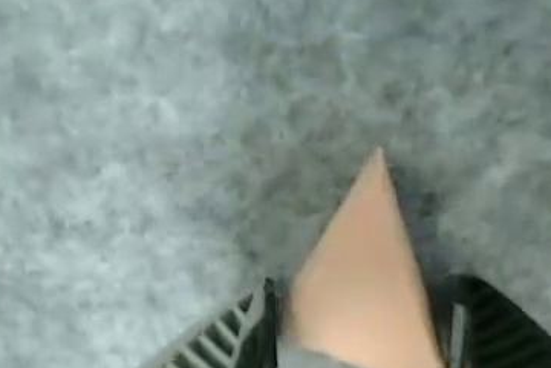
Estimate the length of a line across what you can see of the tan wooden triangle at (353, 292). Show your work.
Physical size ~ 2.5 cm
Edges: (286, 312), (420, 273)
Apparent size = sqrt((420 - 286)**2 + (312 - 273)**2) = 140 px
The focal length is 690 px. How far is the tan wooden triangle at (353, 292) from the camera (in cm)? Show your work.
Depth = focal length * physical size / apparent size = 690 * 2.5 / 140 = 12.3 cm
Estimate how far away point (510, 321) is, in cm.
11.1
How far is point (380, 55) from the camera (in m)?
0.108
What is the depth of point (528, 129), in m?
0.113
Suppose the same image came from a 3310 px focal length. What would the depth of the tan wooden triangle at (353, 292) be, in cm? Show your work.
Depth = focal length * physical size / apparent size = 3310 * 2.5 / 140 = 59.1 cm
